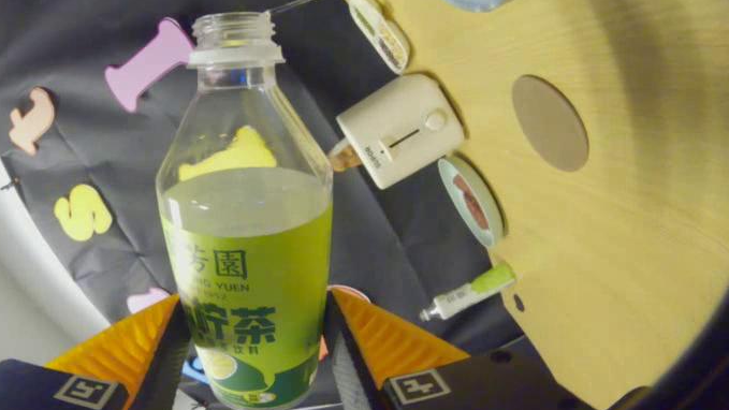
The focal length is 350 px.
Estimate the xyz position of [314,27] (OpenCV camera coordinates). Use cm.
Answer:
(-9.1, -45.2, 67.5)

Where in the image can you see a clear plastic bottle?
[246, 217]

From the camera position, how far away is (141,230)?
811 mm

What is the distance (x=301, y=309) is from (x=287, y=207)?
0.148ft

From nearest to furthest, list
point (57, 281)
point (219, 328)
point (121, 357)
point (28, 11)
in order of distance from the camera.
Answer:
point (121, 357)
point (219, 328)
point (28, 11)
point (57, 281)

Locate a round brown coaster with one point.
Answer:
[550, 123]

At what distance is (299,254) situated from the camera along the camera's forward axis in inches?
4.14

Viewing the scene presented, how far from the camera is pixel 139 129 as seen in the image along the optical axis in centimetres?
72.6

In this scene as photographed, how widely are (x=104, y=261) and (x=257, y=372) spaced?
1.046 meters

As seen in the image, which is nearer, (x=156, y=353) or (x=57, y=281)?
(x=156, y=353)

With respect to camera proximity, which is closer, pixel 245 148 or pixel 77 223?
pixel 245 148

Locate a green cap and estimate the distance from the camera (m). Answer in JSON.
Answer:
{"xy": [468, 292], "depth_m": 0.670}

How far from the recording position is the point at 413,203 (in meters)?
0.855

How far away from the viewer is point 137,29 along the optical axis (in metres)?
0.630

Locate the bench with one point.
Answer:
(635, 206)

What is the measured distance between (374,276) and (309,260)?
33.34 inches

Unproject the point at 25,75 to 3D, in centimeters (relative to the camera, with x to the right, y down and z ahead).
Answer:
(-104.7, -43.7, 61.3)

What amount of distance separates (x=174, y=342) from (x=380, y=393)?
0.075 m

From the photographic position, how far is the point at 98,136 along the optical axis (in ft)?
2.332

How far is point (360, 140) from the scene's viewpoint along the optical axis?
20.08 inches

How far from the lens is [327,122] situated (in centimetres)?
77.1
